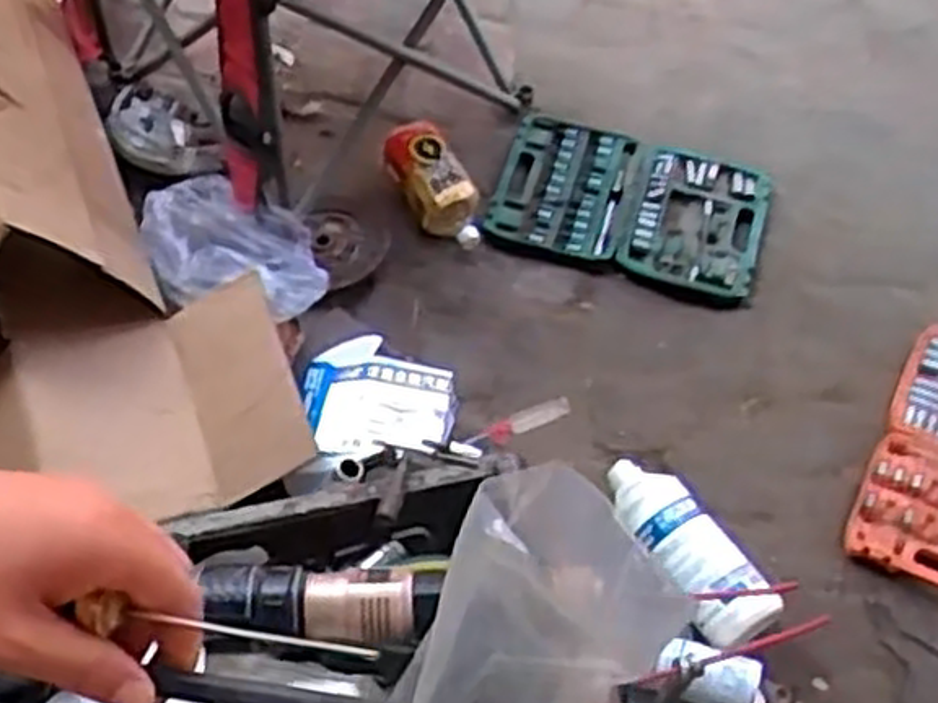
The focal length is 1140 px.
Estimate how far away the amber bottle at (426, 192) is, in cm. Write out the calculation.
Edge pixels: (402, 125), (471, 248)
Actual size ≈ 21.1 cm
Size in pixels = sqrt((471 - 402)^2 + (248 - 125)^2) = 141 px
Depth = focal length * actual size / size in pixels = 1140 * 21.1 / 141 = 170.6 cm
